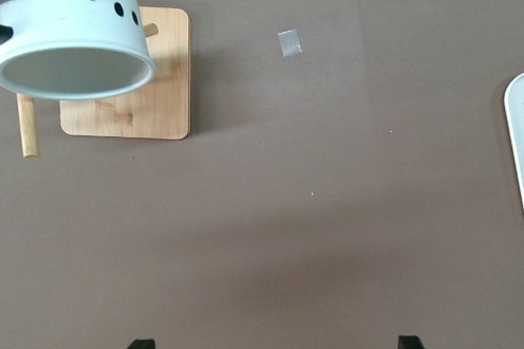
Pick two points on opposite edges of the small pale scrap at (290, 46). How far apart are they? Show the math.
Actual size ≈ 3.2 cm
Opposite edges: (287, 30), (293, 55)
Apparent size = √((293 − 287)² + (55 − 30)²) = 26 px
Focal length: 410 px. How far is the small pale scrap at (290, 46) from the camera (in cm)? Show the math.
Distance = focal length × actual size / apparent size = 410 × 3.2 / 26 = 50.5 cm
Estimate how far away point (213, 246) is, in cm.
55.6
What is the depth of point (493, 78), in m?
0.534
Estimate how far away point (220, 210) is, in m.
0.549
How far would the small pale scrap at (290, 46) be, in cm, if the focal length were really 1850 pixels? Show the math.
Distance = focal length × actual size / apparent size = 1850 × 3.2 / 26 = 227.7 cm
